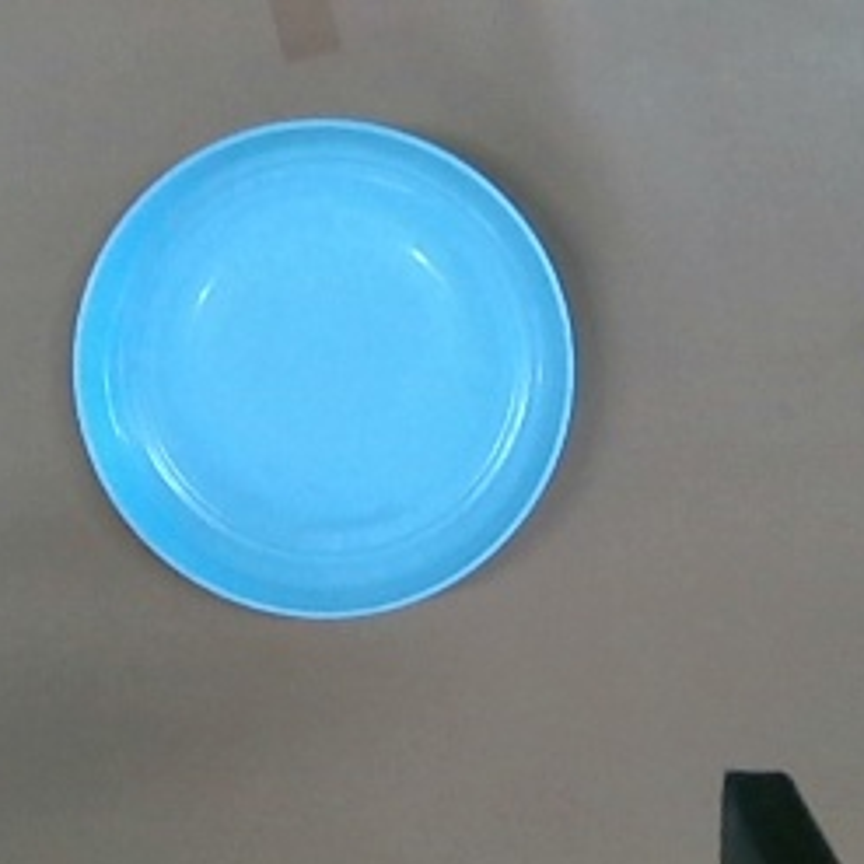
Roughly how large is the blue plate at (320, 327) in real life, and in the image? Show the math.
True span ≈ 19.9 cm
Opposite edges: (323, 120), (323, 617)
Span in the image = 617 - 120 = 497 px
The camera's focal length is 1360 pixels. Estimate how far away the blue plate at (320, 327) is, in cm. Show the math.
Distance from the camera = focal length * true span / span in the image = 1360 * 19.9 / 497 = 54.5 cm
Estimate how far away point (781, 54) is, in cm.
54.8
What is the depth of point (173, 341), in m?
0.552
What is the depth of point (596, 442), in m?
0.559
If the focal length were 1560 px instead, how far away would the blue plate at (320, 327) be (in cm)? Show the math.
Distance from the camera = focal length * true span / span in the image = 1560 * 19.9 / 497 = 62.5 cm
